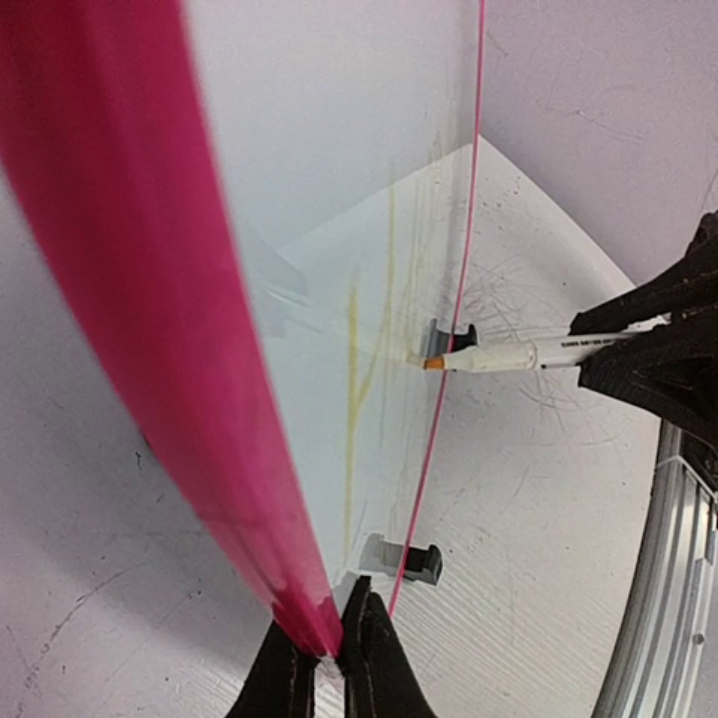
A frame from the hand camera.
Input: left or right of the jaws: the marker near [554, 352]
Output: Right.
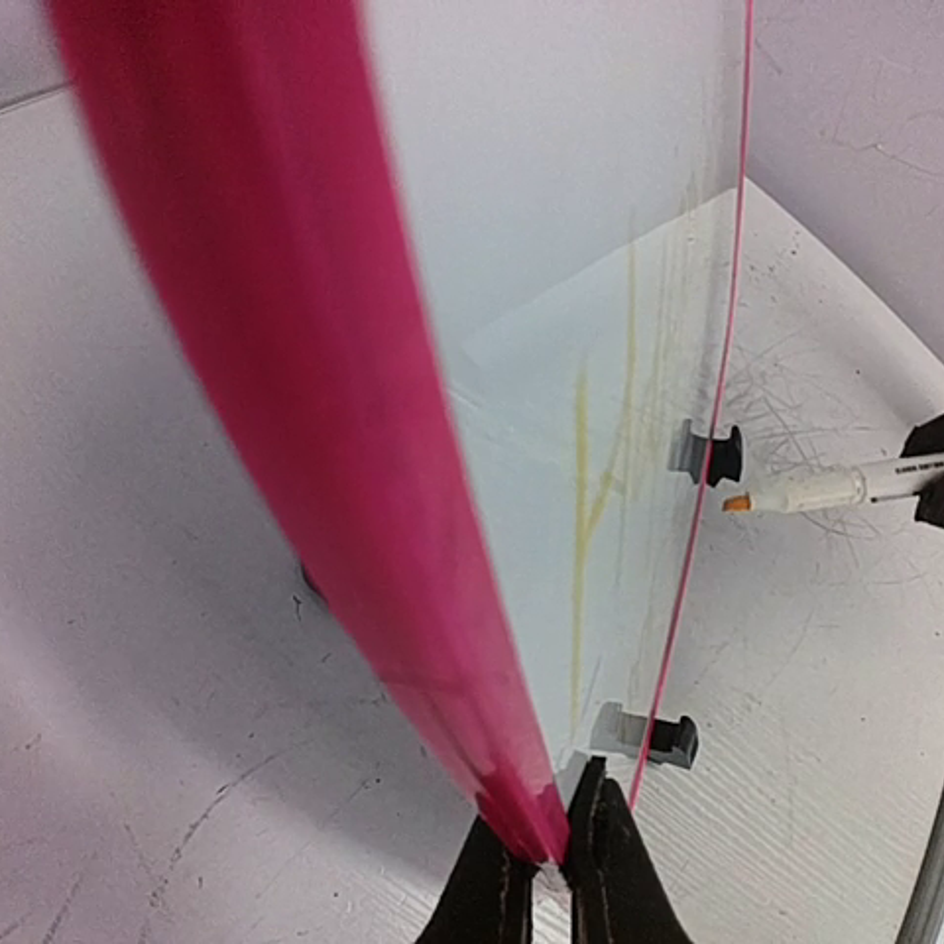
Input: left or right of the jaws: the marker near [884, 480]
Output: Right.
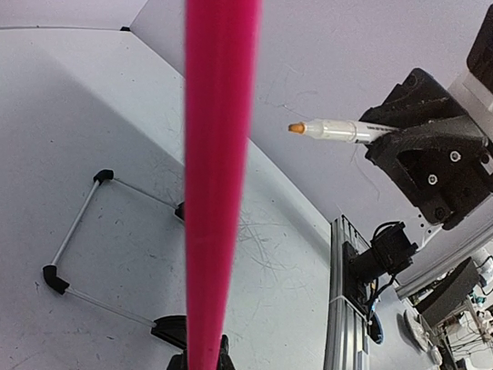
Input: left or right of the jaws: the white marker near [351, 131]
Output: Right.
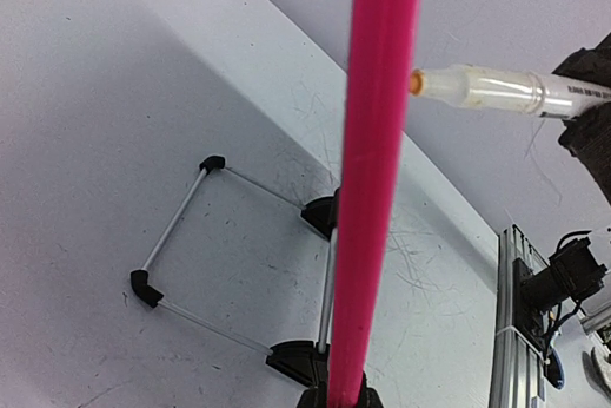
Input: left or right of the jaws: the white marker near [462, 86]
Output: Right.
